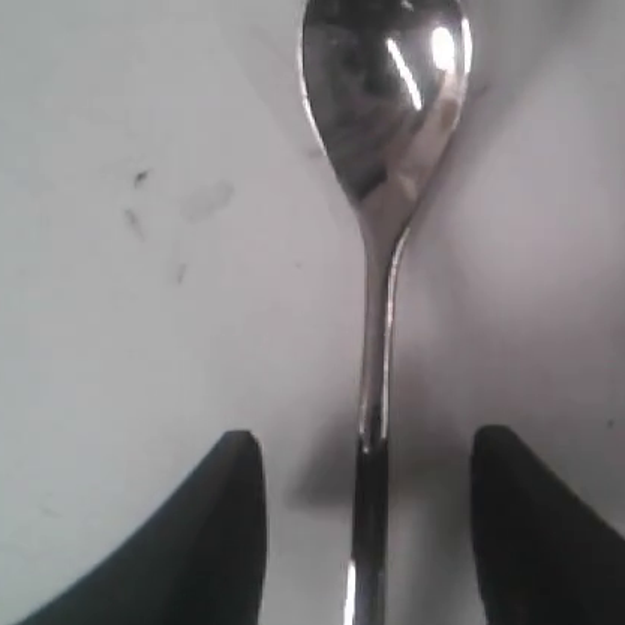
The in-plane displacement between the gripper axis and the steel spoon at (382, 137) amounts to 0 cm to the right and 6 cm up.
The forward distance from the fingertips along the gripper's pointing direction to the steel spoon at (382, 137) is 3 cm.
